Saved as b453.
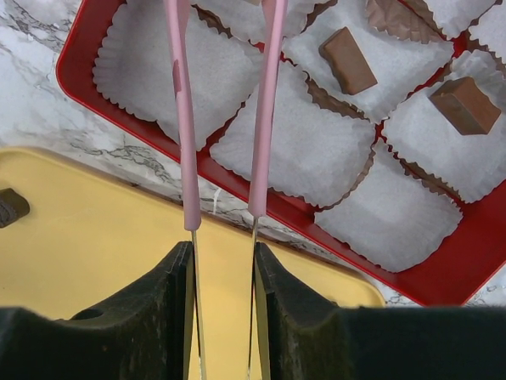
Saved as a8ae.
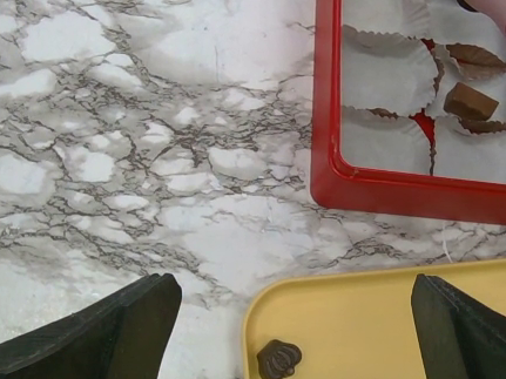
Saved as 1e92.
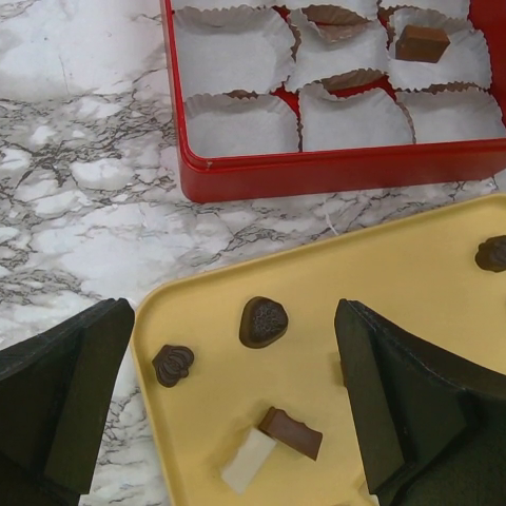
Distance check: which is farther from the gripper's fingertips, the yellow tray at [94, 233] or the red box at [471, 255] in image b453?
the red box
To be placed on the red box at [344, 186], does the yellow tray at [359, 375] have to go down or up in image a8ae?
up
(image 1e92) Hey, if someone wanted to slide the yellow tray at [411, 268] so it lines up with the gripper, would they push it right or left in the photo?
left
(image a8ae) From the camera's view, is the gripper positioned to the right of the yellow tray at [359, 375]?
no
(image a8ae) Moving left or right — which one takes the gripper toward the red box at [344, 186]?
right
